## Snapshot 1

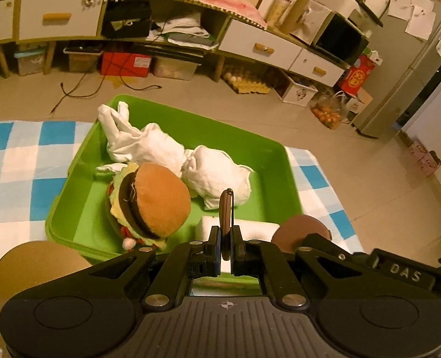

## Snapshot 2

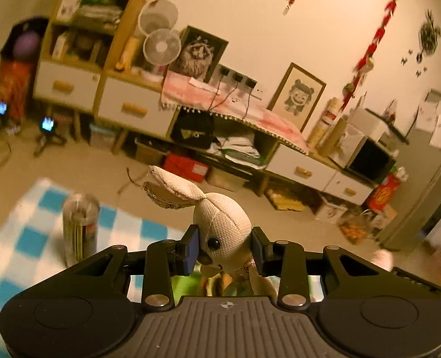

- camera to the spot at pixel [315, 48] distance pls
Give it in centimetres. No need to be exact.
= 117
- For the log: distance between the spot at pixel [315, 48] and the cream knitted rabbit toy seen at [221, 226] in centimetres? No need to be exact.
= 145
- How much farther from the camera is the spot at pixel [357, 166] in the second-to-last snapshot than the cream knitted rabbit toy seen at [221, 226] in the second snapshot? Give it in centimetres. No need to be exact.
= 115
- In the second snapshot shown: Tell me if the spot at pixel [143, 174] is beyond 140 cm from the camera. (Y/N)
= N
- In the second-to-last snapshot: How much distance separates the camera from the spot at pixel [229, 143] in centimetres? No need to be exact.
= 33
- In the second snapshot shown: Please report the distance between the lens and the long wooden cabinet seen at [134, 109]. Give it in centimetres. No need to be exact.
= 98
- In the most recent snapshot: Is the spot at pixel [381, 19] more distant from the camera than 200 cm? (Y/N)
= N
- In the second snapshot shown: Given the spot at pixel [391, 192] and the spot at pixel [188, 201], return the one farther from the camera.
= spot at pixel [391, 192]
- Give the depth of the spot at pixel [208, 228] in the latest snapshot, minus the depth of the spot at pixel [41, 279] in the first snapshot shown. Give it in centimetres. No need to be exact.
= 6
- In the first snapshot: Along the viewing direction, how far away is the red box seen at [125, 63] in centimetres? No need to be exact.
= 86
